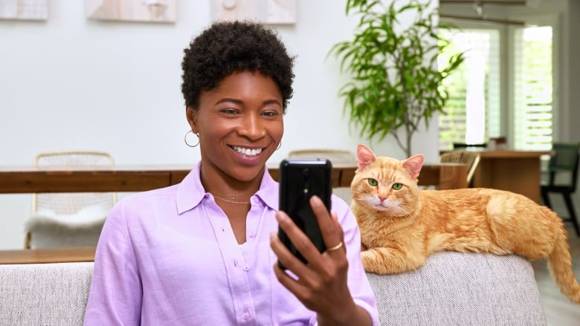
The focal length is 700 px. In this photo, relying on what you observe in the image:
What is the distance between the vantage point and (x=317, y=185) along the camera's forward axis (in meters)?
0.97

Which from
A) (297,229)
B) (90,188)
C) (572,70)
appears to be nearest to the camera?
(297,229)

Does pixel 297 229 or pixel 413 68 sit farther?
pixel 413 68

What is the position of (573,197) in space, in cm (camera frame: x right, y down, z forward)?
(358, 43, 880)

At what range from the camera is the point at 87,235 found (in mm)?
3484

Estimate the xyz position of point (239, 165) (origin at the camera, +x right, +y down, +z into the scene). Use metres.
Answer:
(-0.09, 0.00, 1.21)

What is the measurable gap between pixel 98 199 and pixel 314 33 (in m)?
1.91

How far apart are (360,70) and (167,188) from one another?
11.6 ft

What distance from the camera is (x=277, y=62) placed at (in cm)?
122

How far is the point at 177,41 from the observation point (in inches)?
186

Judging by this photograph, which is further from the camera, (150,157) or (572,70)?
(572,70)

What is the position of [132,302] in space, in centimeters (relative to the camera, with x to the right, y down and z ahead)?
(-27, 24, 120)

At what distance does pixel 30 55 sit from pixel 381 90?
2334 millimetres

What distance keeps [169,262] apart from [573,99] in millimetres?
8547

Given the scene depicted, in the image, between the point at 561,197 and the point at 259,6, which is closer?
the point at 259,6

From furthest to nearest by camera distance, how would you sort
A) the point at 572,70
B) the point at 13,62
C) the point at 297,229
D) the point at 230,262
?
the point at 572,70
the point at 13,62
the point at 230,262
the point at 297,229

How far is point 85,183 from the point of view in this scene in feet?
9.27

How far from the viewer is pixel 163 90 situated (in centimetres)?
470

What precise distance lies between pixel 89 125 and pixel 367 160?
347 centimetres

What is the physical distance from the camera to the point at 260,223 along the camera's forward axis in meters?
1.23

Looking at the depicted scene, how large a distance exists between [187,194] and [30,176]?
5.72 feet

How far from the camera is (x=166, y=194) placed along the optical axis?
1.27m

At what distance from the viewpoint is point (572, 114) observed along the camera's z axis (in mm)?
8836
